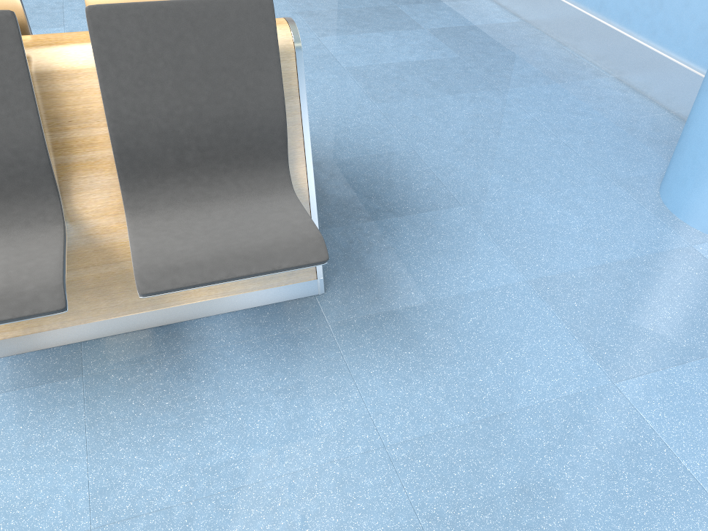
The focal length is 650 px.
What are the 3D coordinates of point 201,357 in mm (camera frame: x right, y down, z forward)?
(-454, 275, 1928)

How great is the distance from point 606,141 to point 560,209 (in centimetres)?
73

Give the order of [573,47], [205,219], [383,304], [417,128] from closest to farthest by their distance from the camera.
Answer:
[205,219] → [383,304] → [417,128] → [573,47]

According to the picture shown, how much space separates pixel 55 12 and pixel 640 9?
3553mm

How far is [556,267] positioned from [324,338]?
3.03 feet

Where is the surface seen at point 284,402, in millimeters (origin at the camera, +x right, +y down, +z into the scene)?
(-195, 386, 1812)

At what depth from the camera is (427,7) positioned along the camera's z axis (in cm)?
463

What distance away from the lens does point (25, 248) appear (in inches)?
65.9

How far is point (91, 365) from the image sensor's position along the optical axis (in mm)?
1887

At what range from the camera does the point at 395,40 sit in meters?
4.08

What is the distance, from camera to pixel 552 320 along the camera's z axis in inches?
83.9

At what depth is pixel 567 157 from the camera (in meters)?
3.00

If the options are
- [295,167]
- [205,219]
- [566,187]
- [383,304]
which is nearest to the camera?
[205,219]

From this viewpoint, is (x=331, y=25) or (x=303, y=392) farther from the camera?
(x=331, y=25)

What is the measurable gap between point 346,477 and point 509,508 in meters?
0.41

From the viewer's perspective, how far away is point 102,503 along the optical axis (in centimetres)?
155

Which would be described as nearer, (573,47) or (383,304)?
(383,304)

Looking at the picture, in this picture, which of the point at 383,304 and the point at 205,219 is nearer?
the point at 205,219

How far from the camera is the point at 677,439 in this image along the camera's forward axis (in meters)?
1.78

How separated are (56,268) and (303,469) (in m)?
0.79

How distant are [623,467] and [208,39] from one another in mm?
1593

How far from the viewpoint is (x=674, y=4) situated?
11.0ft

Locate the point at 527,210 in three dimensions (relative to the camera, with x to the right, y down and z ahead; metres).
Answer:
(0.71, -0.22, 2.64)
